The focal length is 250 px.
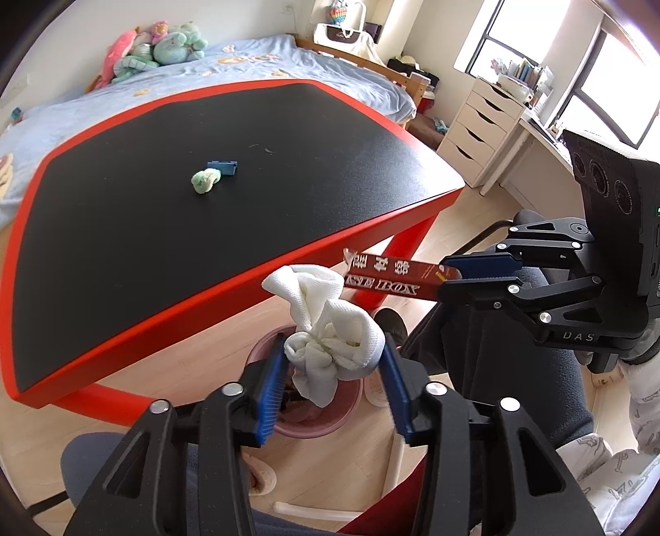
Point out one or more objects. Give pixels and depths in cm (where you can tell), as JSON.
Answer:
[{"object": "carton", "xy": [384, 276], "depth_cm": 15.7}, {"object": "blue clip", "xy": [223, 168], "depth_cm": 24.1}, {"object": "pink trash bin", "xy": [323, 416]}, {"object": "black table", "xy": [124, 248], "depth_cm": 17.4}, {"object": "crumpled white tissue", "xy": [330, 330], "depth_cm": 10.3}, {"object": "green wad", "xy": [205, 179], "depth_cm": 21.7}]

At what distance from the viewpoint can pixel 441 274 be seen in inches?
5.99

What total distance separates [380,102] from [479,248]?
79.0 centimetres

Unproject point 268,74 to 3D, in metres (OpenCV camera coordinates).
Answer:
(-0.241, -0.769, 0.695)

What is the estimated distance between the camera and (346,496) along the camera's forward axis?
1.485 feet

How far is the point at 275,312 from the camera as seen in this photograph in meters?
0.67

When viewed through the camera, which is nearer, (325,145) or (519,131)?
(325,145)

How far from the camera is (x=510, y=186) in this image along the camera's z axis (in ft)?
5.04

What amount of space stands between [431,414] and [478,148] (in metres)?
1.63

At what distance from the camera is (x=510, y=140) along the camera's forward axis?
1037 mm

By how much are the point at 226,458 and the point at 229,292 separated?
156 millimetres

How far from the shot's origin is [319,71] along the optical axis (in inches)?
33.39

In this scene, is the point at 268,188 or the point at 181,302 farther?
the point at 268,188

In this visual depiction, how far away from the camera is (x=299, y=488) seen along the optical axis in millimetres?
445

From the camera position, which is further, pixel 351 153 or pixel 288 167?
pixel 351 153

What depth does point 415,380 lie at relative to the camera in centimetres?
7.9

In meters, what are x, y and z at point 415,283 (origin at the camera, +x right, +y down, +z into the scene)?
(0.052, 0.002, 0.153)

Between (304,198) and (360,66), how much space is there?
1169 millimetres
